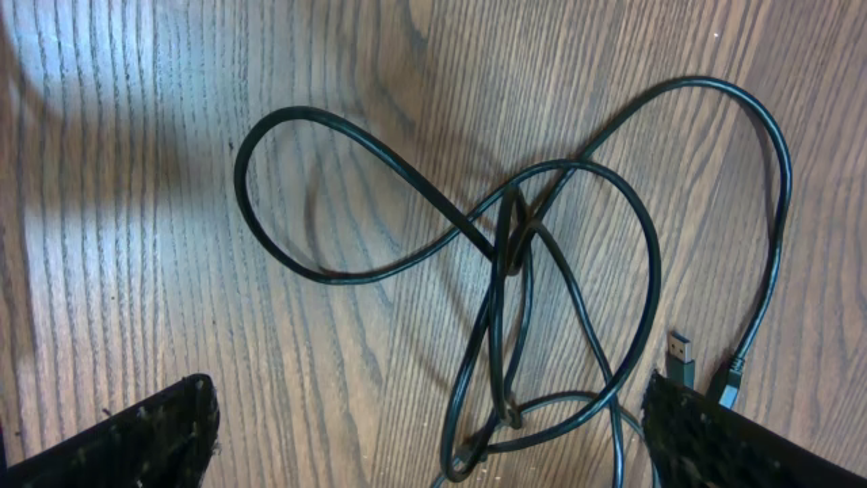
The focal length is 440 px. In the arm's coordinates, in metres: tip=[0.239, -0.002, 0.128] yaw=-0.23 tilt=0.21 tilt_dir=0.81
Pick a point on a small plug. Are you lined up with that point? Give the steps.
Small plug: at (679, 351)
Spot straight below the gripper: (404, 238)
Gap right in the picture ≈ 0.159 m
Gap up in the picture ≈ -0.070 m
Picture right, in the arm's axes = (cos(yaw), sin(yaw)) = (cos(-0.23), sin(-0.23)) = (0.974, -0.228)
Picture up, in the arm's axes = (-sin(yaw), cos(yaw)) = (0.228, 0.974)
Move = gap right × picture right + gap up × picture up = 0.159 × (0.974, -0.228) + (-0.070) × (0.228, 0.974) = (0.139, -0.104) m
New position = tip + move = (0.239, -0.002) + (0.139, -0.104) = (0.378, -0.106) m
Length of the move = √(0.139² + (-0.104)²) = 0.174 m
Lined up (within 0.02 m)? 0.174 ≥ 0.02, so no
